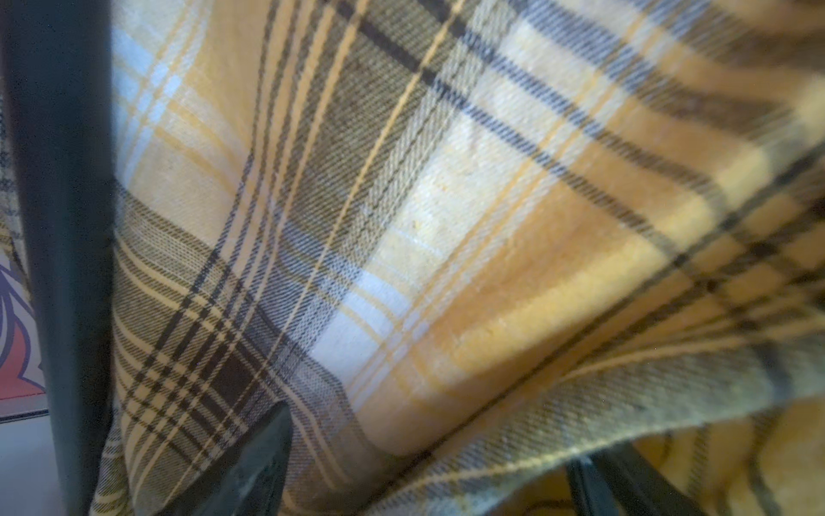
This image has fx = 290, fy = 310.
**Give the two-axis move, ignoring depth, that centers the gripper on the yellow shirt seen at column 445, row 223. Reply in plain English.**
Aligning the claw with the yellow shirt seen at column 445, row 223 in the gripper's own frame takes 0.3 in right and 2.3 in up.

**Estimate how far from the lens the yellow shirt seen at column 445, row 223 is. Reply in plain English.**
The camera is separated from the yellow shirt seen at column 445, row 223 by 3.2 in.

